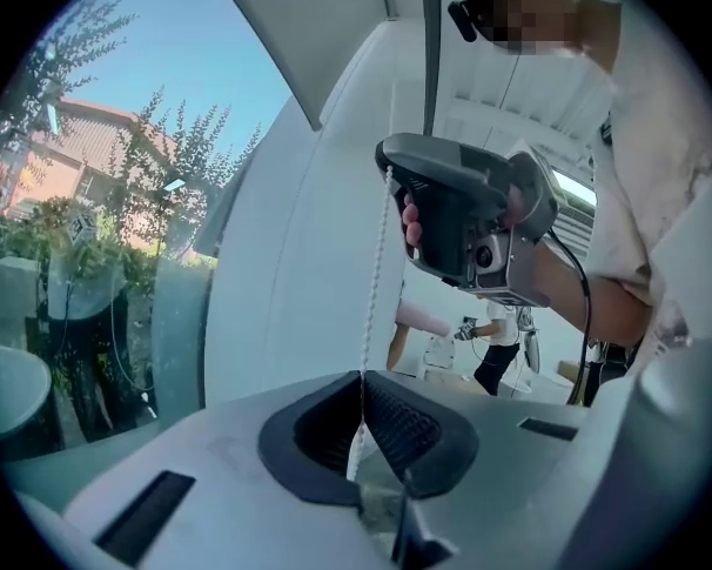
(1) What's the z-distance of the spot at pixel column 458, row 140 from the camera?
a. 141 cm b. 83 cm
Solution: a.
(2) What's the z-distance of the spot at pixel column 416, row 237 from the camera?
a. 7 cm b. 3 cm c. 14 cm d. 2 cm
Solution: c.
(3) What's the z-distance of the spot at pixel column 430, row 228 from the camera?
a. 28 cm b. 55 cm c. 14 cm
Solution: c.
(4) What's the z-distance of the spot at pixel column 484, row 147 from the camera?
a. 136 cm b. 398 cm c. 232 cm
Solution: a.
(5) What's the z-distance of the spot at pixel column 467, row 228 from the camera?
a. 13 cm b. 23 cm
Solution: a.
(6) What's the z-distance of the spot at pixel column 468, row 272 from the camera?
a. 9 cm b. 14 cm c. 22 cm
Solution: b.
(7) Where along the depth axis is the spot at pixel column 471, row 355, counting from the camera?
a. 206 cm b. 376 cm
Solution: a.
